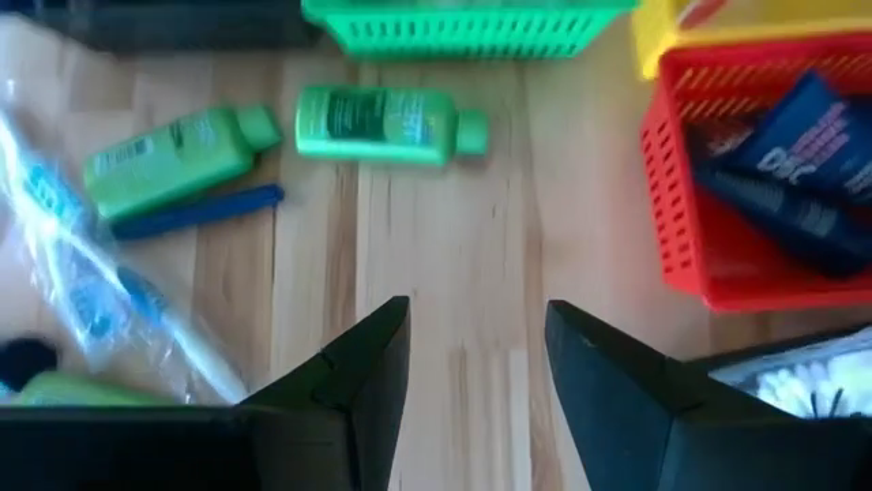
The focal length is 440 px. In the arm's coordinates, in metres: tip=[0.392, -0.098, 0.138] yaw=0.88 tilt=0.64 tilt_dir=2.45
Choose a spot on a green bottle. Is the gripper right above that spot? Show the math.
Green bottle: pixel (401, 124)
Going straight down, the gripper lands at: (459, 355)
Gap right in the picture ≈ -0.029 m
Gap up in the picture ≈ 0.109 m
Picture right, in the arm's axes = (cos(yaw), sin(yaw)) = (cos(0.88), sin(0.88)) = (0.637, 0.771)
Picture up, in the arm's axes = (-sin(yaw), cos(yaw)) = (-0.771, 0.637)
Move = gap right × picture right + gap up × picture up = -0.029 × (0.637, 0.771) + 0.109 × (-0.771, 0.637) = (-0.103, 0.047) m
Target = tip + move = (0.392, -0.098) + (-0.103, 0.047) = (0.289, -0.051) m
Distance to move = √((-0.103)² + 0.047²) = 0.113 m
Lined up (within 0.02 m)? 0.113 ≥ 0.02, so no
